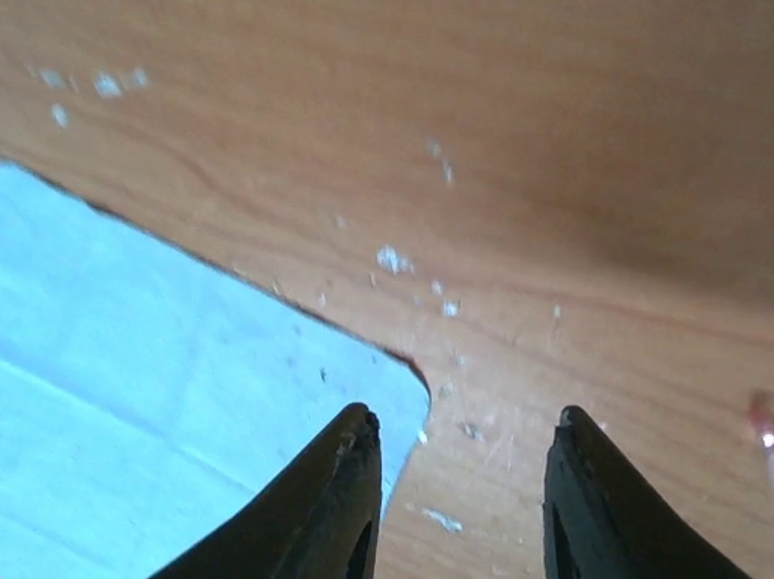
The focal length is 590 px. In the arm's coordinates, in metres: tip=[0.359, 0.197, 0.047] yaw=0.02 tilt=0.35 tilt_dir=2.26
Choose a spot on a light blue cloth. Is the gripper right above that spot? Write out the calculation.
Light blue cloth: at (147, 386)
Where the gripper would land: (505, 335)
Gap right in the picture: about -0.098 m
Gap up in the picture: about -0.024 m
Picture right, in the arm's axes = (cos(yaw), sin(yaw)) = (cos(0.02), sin(0.02)) = (1.000, 0.020)
Picture up, in the arm's axes = (-sin(yaw), cos(yaw)) = (-0.020, 1.000)
Move = gap right * picture right + gap up * picture up = -0.098 * (1.000, 0.020) + (-0.024) * (-0.020, 1.000) = (-0.098, -0.026) m
Target = tip + move = (0.359, 0.197) + (-0.098, -0.026) = (0.261, 0.171) m
Length of the move = sqrt((-0.098)^2 + (-0.026)^2) = 0.101 m
Lined up (within 0.02 m)? 0.101 >= 0.02, so no
